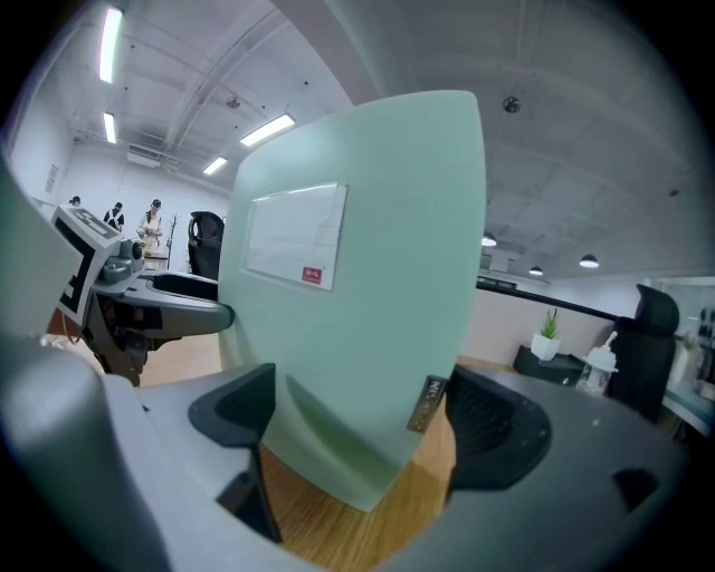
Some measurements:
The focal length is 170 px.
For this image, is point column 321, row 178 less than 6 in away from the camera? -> Yes
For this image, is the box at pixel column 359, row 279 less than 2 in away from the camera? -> No
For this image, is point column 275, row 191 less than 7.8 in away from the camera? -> Yes
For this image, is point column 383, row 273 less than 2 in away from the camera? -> No
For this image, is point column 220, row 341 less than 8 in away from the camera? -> Yes
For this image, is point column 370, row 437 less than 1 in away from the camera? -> No
